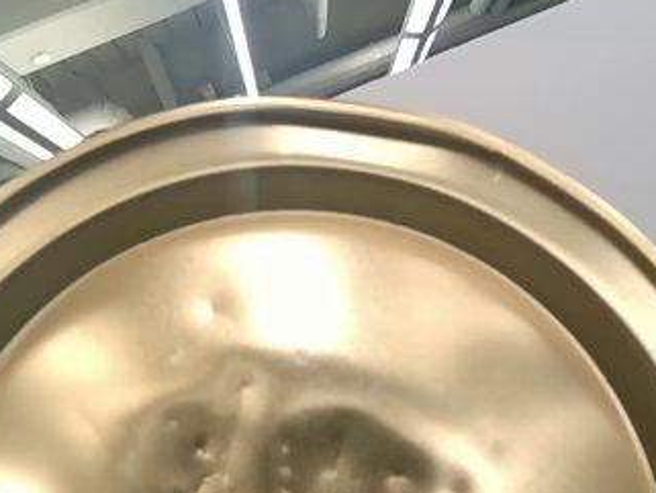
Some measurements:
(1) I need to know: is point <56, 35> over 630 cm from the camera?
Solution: No.
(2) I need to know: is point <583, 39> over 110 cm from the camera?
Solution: No.
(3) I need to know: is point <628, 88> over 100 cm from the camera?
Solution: No.
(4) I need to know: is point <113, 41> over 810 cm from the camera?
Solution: No.
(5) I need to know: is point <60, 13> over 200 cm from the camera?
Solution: Yes.
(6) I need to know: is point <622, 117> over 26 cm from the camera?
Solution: Yes.
